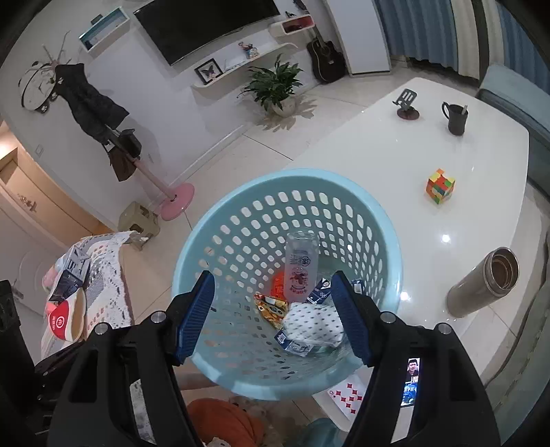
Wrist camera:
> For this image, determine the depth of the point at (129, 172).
1.2 m
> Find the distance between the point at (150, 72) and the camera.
1.1 m
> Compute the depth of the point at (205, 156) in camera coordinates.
1.7 m
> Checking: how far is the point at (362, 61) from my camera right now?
1.5 m
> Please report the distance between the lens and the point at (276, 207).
0.3 m
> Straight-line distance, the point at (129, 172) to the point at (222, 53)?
1.2 m
